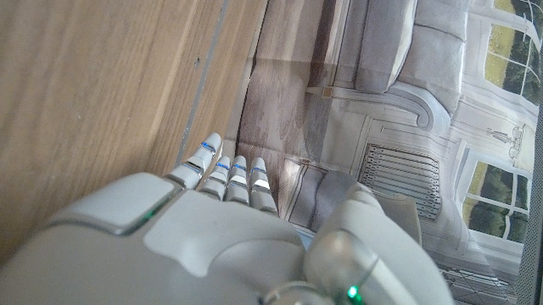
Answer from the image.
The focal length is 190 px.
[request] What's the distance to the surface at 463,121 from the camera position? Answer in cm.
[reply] 48.0 cm
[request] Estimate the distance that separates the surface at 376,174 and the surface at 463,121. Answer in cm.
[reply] 25.5 cm
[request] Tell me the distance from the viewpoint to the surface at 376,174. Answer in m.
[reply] 0.481 m
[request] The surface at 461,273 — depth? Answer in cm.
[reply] 45.7 cm
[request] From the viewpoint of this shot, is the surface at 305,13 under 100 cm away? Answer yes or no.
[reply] Yes
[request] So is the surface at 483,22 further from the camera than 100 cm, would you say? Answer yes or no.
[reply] No
